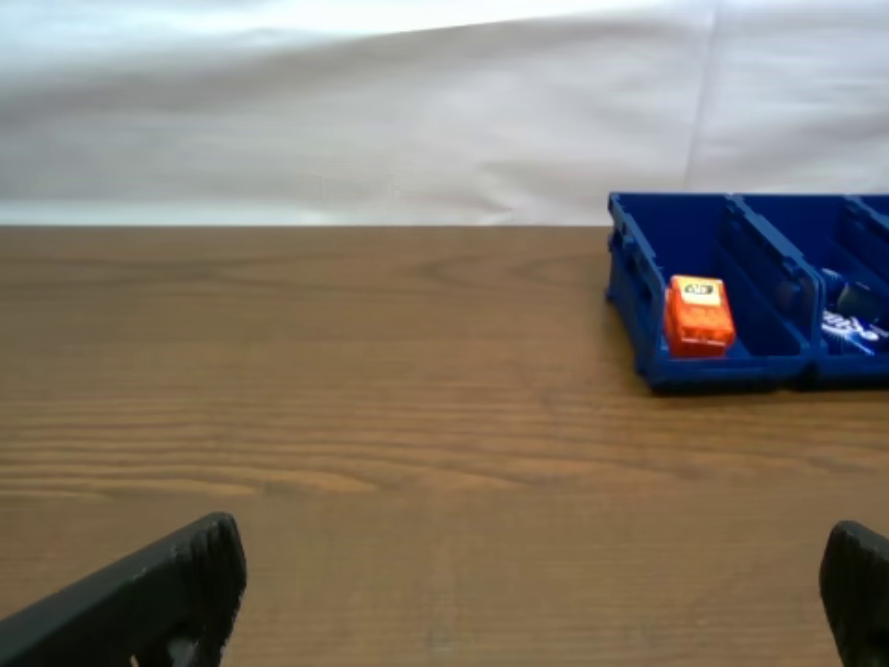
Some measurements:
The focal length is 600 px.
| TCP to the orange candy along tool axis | 10.9in |
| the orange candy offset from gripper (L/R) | Right by 3.8in |
